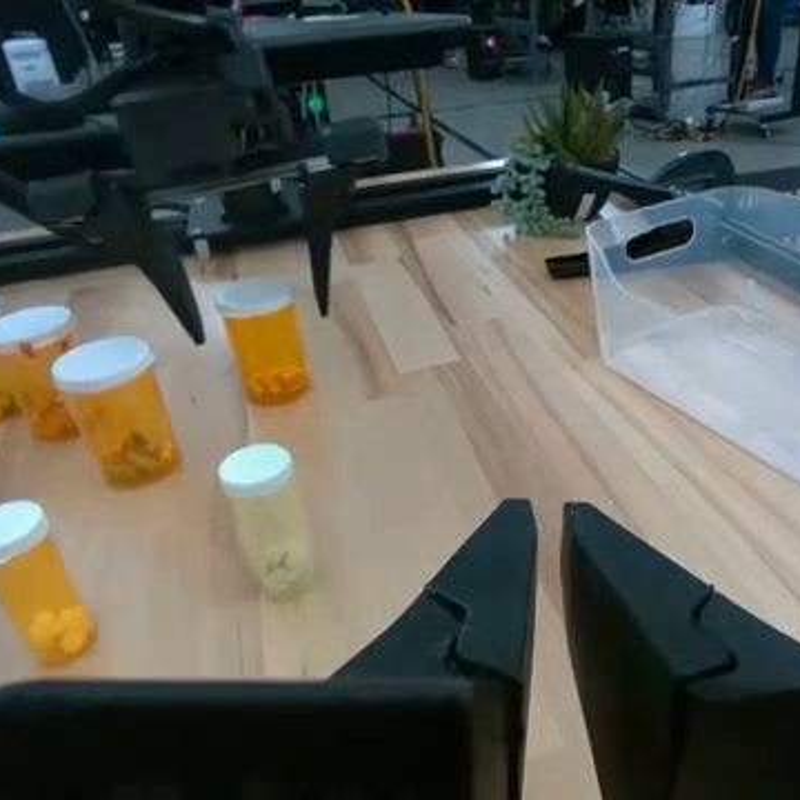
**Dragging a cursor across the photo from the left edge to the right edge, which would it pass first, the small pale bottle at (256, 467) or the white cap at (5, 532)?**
the white cap

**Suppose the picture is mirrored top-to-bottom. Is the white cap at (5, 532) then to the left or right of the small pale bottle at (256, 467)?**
left

